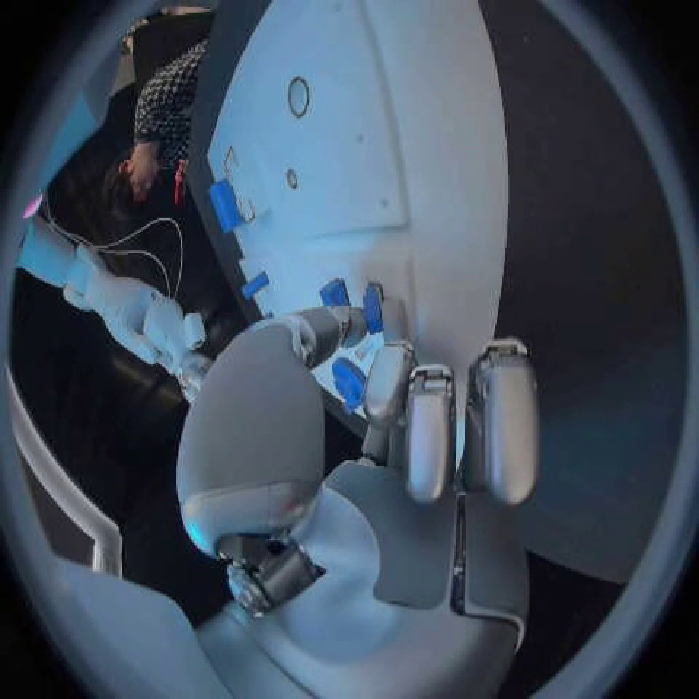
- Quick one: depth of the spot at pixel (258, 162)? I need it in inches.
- 5.8 in
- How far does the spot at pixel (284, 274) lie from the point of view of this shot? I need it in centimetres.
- 21.9 cm
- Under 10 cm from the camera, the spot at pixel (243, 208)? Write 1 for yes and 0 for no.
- 0
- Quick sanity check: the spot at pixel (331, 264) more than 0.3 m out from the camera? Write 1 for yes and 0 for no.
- 0
